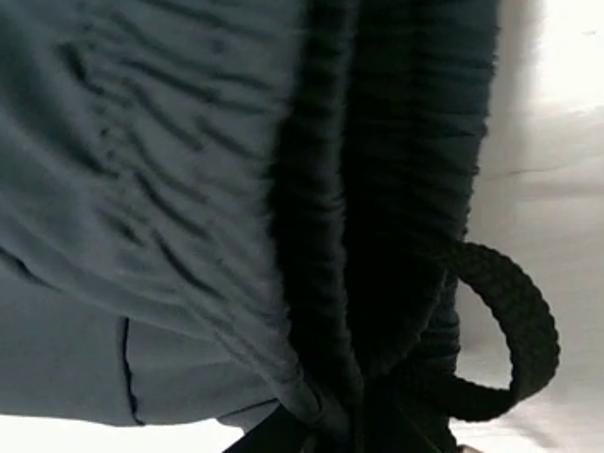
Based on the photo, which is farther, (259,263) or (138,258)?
(138,258)

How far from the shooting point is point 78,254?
15.8cm

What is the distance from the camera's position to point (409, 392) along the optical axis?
5.23 inches

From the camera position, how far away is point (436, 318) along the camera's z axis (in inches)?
5.24

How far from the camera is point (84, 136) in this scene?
0.143m

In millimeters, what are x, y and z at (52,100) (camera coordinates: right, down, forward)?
(-50, -25, 145)

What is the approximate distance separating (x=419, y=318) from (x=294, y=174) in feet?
0.117

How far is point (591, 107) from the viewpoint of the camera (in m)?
0.108

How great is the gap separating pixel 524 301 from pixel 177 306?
0.075 metres

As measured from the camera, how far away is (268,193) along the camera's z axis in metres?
0.118

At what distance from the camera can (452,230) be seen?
0.125 meters

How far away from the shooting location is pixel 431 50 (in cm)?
11.4

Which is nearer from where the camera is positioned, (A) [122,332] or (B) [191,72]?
(B) [191,72]

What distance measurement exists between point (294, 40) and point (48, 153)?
0.065 metres

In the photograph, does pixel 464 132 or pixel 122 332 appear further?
pixel 122 332

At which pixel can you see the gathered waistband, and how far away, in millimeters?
(340, 127), 115 millimeters

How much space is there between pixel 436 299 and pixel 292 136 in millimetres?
41

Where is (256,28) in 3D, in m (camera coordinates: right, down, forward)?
(-0.007, -0.031, 0.112)
